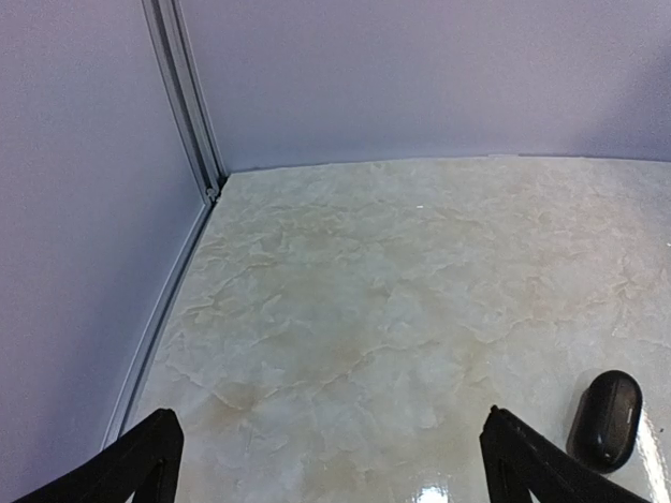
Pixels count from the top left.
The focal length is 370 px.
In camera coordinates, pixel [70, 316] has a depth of 21 centimeters.
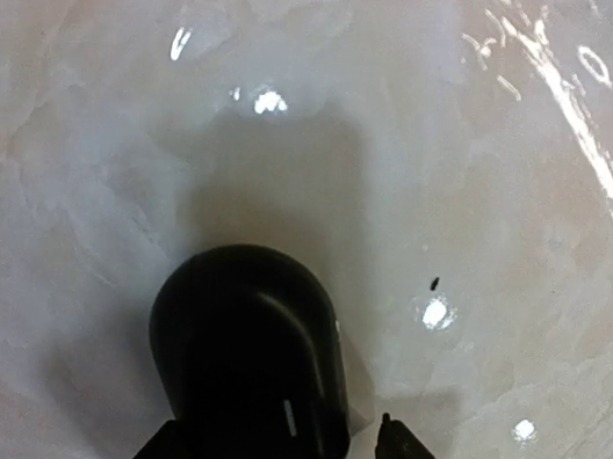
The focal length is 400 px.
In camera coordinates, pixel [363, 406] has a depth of 10 centimeters.
